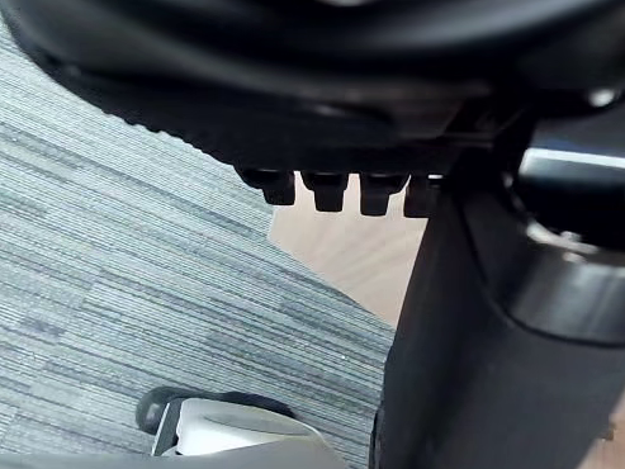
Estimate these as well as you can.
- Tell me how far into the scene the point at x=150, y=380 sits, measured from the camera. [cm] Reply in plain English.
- In camera coordinates, the point at x=150, y=380 has a depth of 50.1 cm.
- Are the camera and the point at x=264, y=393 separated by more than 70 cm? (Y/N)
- N
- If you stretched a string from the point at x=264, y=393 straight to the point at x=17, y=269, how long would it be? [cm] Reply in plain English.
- A string stretched from the point at x=264, y=393 to the point at x=17, y=269 would measure 34.5 cm.
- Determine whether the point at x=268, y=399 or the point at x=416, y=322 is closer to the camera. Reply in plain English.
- Of the point at x=268, y=399 and the point at x=416, y=322, the shallower in depth is the point at x=416, y=322.
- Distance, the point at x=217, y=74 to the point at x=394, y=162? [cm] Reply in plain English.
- Straight-line distance, the point at x=217, y=74 to the point at x=394, y=162: 3.5 cm.
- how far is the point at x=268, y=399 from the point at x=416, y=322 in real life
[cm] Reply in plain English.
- The distance from the point at x=416, y=322 to the point at x=268, y=399 is 50.4 cm.
